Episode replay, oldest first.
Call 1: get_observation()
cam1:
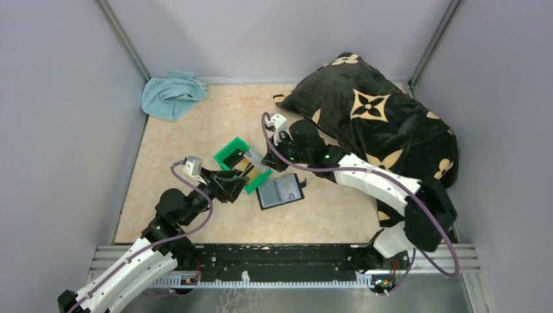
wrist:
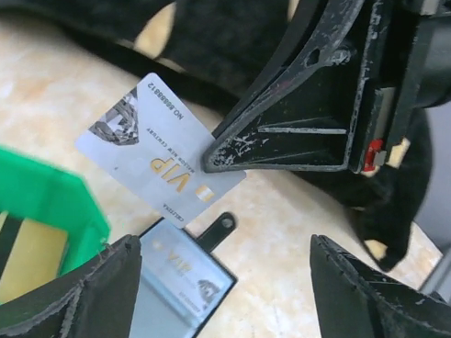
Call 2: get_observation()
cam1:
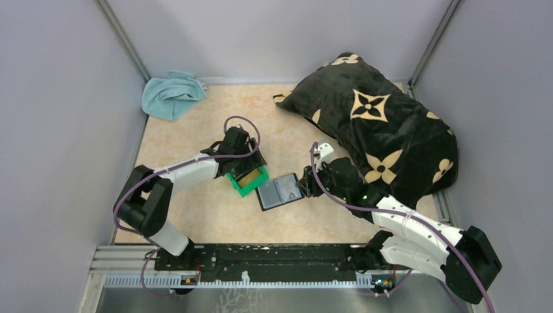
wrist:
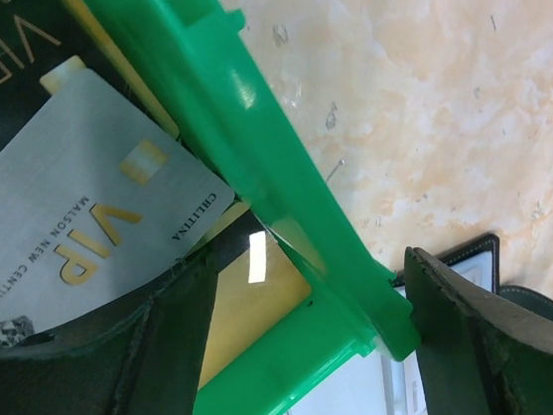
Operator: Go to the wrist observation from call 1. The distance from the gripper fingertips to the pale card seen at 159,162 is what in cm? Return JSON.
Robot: {"value_cm": 7.9}
